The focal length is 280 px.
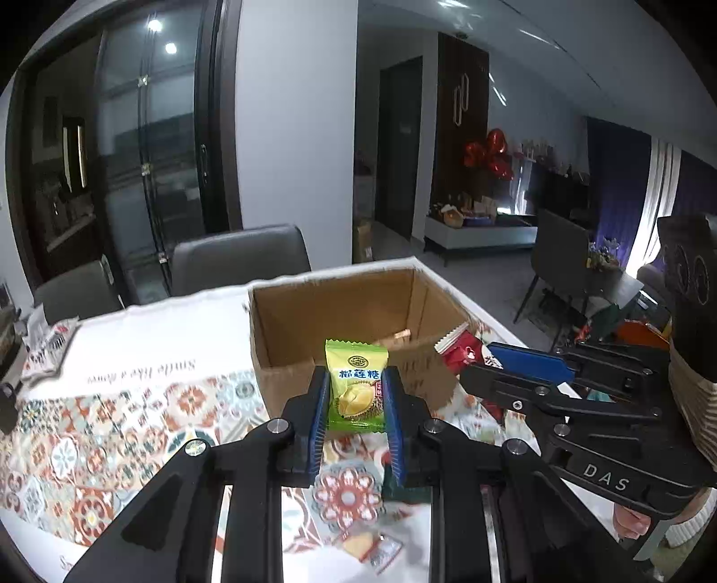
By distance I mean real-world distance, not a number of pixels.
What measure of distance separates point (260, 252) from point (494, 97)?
9.806 ft

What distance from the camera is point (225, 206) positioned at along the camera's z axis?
1238 millimetres

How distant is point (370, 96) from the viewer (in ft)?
9.376

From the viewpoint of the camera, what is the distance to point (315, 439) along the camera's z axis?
0.079 meters

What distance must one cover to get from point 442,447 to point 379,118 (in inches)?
150.17

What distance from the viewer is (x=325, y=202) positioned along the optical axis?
4.496 ft

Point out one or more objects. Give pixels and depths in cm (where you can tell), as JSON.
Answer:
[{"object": "green durian candy packet", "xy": [356, 386], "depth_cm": 11.7}, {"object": "open cardboard box", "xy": [359, 314], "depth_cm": 39.7}, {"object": "patterned cloth", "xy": [112, 417]}]

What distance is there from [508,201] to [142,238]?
3.484 meters

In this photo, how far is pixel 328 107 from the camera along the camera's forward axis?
3.580 ft

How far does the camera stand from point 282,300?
0.344 metres

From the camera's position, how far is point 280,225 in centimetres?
70.2

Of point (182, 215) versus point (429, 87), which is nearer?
point (182, 215)

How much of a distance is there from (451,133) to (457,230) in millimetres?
942

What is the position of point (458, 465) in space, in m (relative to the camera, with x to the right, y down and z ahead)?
(0.028, 0.043, 0.062)

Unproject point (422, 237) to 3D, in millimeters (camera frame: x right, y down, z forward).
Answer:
(692, -691, 2704)

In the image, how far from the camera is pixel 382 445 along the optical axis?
1.026 feet

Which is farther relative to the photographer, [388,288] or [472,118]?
[472,118]

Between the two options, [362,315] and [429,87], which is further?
[429,87]
